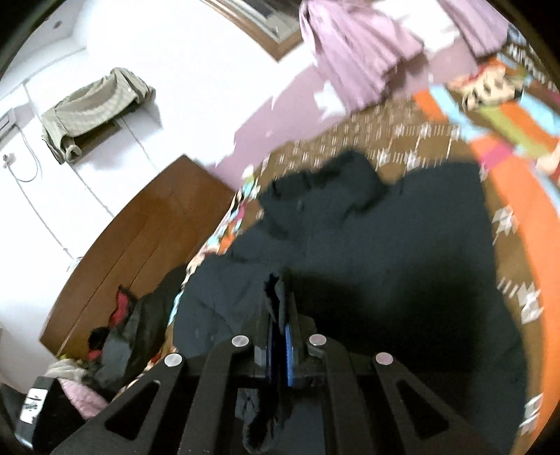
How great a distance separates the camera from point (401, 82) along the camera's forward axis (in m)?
0.598

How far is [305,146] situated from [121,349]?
1031 mm

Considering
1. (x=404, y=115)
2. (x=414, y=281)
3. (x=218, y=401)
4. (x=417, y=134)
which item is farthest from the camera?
(x=404, y=115)

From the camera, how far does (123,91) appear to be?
0.853m

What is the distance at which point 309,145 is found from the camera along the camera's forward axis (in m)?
0.830

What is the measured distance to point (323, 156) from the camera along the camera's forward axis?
0.708 meters

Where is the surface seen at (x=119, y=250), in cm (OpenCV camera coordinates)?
(-77.5, 2.9, 86.3)

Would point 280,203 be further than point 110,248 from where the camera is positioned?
No

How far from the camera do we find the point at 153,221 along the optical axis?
3.354 ft

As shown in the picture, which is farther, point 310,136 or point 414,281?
point 310,136

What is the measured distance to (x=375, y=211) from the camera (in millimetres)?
282

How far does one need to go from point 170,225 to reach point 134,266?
11.97 inches

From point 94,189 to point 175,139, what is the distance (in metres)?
0.669

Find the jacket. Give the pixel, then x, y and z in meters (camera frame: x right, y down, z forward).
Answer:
(368, 245), at (0.112, 0.002, 0.246)

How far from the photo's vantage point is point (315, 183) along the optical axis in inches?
14.20

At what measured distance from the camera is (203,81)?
90.6cm

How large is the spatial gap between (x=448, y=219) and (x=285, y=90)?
997 millimetres

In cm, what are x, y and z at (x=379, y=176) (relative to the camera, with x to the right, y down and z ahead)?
(15.8, -10.2, 29.0)
